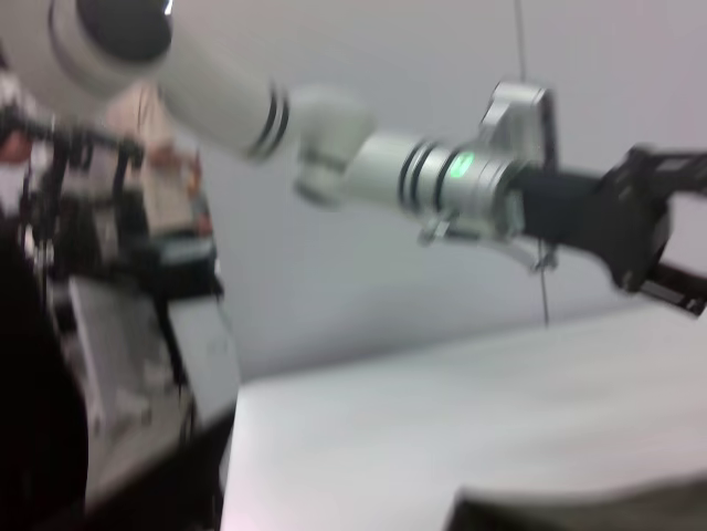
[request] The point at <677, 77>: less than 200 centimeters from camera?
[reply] yes
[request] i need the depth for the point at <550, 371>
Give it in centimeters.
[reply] About 65.5 centimeters from the camera.
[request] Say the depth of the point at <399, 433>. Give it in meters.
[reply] The point at <399, 433> sits about 0.581 meters away.
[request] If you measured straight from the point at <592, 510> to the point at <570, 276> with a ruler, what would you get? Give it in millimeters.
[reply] It comes to 537 millimeters.
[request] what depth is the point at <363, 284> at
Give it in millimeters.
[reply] It's 853 millimeters away.
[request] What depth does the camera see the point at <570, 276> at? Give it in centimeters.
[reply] About 88.0 centimeters.
